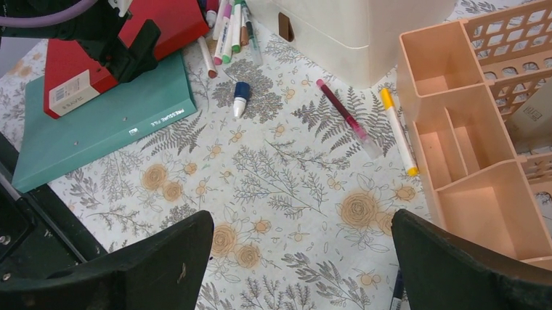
the peach organizer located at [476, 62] depth from viewpoint (millimeters): 298
the purple pen located at [374, 152] offset from the gripper tips along pointing direction (millimeters): 186
lateral correction for the yellow-ended marker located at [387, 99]: right
the peach organizer sideways correction (millimeters; count right as positive): 166
sideways alignment to the purple pen located at [374, 152] (millimeters; positive means right): 86
the yellow-ended marker distance from viewpoint (millimeters): 396
